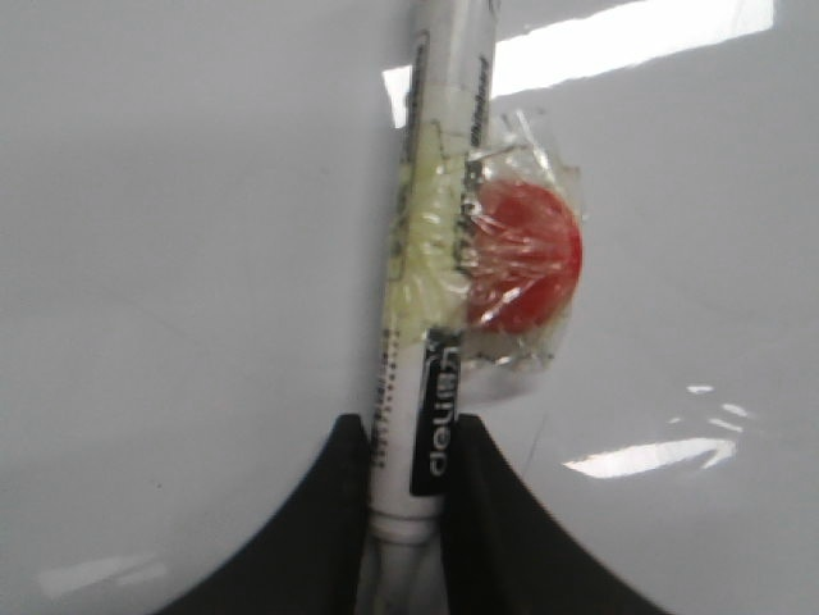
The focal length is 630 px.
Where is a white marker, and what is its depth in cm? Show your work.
Location: (428, 285)
Edges: (385, 300), (464, 308)
Apparent span = sqrt((464 - 385)**2 + (308 - 300)**2) = 79 px
Physical span ~ 1.4 cm
Depth = focal length * physical span / apparent span = 630 * 1.4 / 79 = 11.2 cm
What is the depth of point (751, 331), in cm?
12.3
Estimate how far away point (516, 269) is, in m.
0.112
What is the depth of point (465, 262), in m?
0.111
